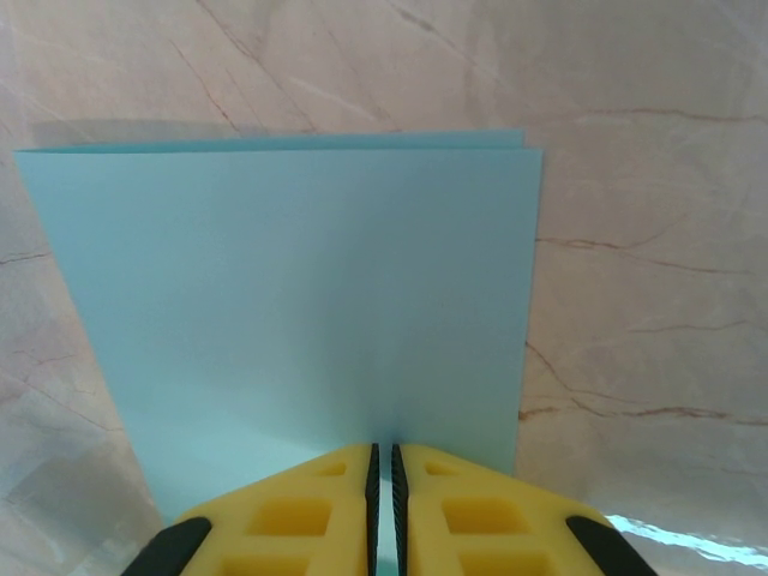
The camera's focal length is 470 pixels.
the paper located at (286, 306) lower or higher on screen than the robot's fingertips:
higher
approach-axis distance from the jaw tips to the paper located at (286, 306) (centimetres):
0.7
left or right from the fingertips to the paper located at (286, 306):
left
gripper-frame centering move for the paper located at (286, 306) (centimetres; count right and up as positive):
-1.8, 3.2
